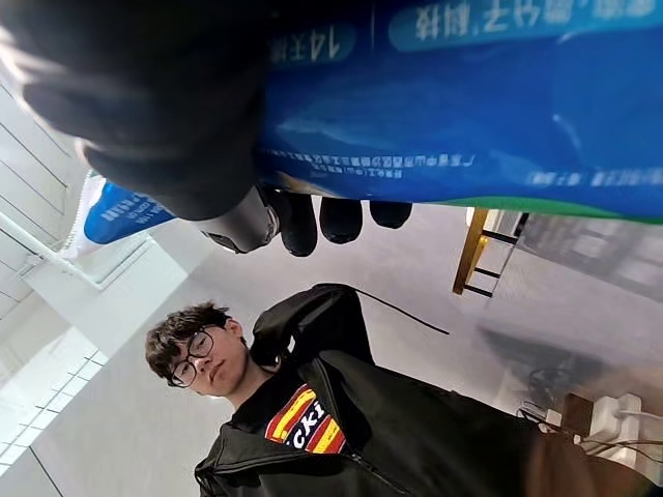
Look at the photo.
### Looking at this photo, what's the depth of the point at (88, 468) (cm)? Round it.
92 cm

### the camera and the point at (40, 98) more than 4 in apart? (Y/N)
N

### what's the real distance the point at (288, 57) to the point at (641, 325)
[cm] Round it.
64 cm

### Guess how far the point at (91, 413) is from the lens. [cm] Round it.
98 cm

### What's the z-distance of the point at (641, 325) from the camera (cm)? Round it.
47 cm

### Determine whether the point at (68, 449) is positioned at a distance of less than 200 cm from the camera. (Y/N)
Y

